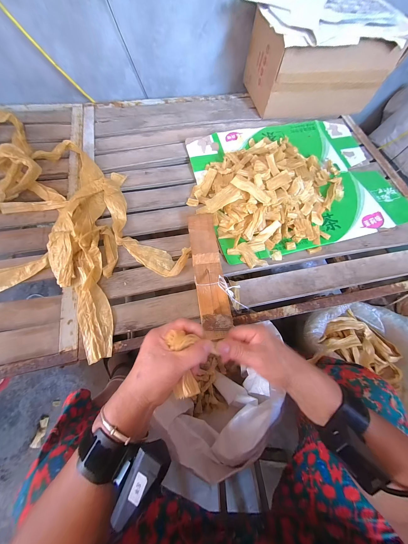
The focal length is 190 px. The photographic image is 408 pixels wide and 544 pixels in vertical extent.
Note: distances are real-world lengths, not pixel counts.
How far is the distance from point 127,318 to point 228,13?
35.03 inches

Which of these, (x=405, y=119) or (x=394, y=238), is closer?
(x=394, y=238)

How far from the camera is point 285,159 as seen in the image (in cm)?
47.1

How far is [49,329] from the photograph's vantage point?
1.215 ft

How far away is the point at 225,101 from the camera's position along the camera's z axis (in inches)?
25.94

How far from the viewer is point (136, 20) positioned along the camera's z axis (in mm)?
534

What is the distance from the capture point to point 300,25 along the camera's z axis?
1.432 feet

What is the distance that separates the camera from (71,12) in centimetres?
49.9

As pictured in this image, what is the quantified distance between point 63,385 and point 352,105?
1.327 metres

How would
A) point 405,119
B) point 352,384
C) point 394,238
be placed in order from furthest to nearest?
point 405,119, point 394,238, point 352,384

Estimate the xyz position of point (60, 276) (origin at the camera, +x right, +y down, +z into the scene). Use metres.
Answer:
(-0.297, 0.009, 0.393)

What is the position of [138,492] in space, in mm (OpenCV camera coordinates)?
(-65, 218, 188)

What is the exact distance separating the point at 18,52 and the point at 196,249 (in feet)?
2.646

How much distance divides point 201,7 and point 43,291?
1.022 metres

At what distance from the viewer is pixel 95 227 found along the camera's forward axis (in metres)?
0.442

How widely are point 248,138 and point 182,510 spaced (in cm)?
81.4

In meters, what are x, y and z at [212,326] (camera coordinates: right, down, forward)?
(0.015, 0.100, 0.346)

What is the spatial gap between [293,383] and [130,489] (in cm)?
20.9

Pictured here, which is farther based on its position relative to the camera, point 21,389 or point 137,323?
point 21,389

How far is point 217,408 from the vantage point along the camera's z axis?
1.759 feet

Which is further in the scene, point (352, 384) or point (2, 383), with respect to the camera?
point (2, 383)

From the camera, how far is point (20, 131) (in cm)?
50.6

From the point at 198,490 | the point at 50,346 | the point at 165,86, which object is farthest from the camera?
the point at 165,86
